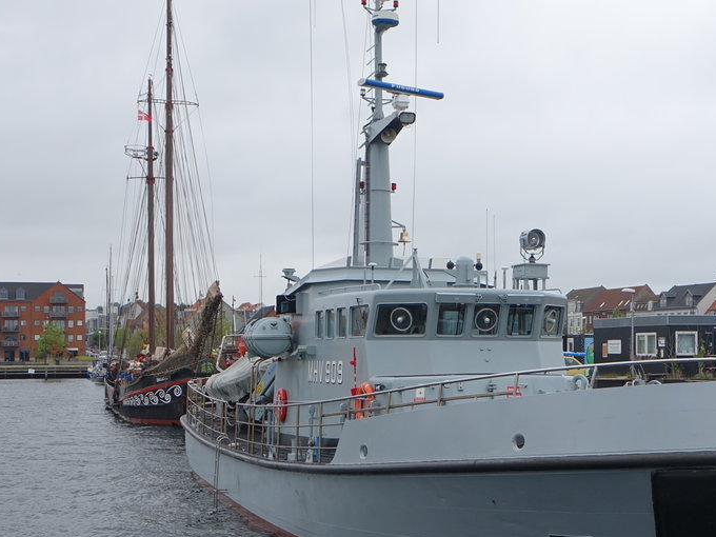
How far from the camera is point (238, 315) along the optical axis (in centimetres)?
4667

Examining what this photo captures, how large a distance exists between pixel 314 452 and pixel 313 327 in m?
2.30

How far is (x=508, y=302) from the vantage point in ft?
40.5

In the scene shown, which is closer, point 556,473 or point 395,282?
point 556,473

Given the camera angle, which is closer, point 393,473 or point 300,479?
point 393,473

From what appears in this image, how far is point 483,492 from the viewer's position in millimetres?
9214

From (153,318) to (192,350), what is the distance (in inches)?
502

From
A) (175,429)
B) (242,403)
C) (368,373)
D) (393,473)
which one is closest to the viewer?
(393,473)

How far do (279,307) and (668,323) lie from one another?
1091 inches

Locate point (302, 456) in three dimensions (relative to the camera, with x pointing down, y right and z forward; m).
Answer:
(2.70, -0.79, 12.86)

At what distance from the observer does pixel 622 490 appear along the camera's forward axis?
26.8 feet

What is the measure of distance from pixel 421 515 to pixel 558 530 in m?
1.88

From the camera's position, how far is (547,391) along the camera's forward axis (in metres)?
11.6

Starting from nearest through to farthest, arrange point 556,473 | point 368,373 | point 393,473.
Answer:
point 556,473, point 393,473, point 368,373

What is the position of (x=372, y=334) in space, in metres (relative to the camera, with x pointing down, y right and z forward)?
(0.90, 0.20, 12.09)

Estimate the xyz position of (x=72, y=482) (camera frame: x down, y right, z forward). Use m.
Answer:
(5.24, -6.92, 22.26)

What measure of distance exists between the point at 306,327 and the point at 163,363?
27.2 m

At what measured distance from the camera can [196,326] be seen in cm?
3802

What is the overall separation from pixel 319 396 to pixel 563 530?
19.1ft

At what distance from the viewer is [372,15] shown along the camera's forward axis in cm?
1541

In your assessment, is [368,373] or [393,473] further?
[368,373]

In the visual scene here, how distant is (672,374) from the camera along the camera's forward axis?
9.09 m

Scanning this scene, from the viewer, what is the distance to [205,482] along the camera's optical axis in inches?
764
